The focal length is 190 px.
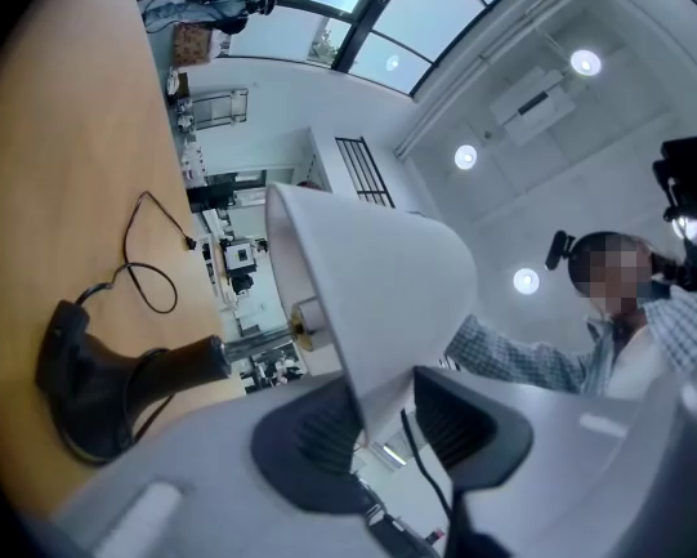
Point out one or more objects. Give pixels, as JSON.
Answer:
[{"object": "shade wall", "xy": [366, 294]}]

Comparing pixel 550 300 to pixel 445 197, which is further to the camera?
pixel 445 197

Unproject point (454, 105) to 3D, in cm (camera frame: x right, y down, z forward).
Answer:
(205.7, -366.7, 279.8)

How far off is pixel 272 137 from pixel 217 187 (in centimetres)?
148.4

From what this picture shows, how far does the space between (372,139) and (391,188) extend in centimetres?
135.5

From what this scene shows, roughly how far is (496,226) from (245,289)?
649.0cm

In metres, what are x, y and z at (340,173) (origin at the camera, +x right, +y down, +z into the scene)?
(-0.181, -1.927, 3.292)

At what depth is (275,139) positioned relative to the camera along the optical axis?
3.175 meters

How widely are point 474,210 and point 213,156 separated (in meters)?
5.329

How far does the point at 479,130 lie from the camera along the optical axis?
288.3 centimetres

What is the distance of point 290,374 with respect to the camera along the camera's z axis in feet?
8.336

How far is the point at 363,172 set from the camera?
3.647 m

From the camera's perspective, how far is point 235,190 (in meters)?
3.885

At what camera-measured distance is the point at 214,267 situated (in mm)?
2227

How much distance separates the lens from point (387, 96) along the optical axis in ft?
9.222

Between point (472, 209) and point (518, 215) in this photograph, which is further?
point (472, 209)

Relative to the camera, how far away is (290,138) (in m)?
3.273
